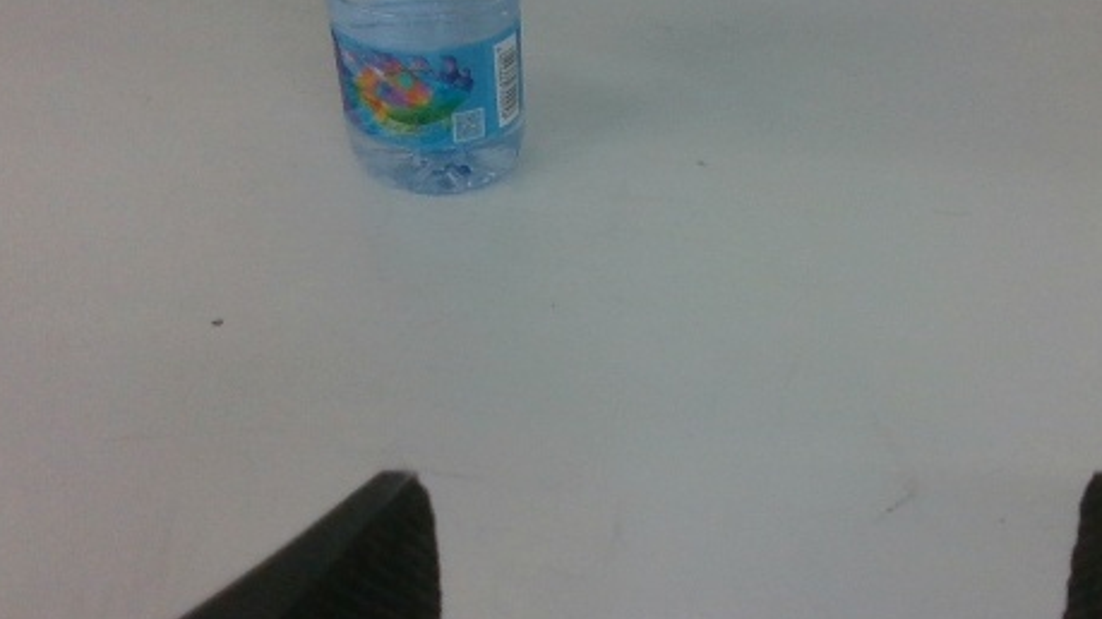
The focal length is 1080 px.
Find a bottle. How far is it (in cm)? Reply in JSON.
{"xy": [423, 1], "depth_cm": 36.0}
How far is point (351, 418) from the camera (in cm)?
31.3
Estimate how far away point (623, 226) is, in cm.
39.9
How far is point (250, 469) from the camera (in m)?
0.29
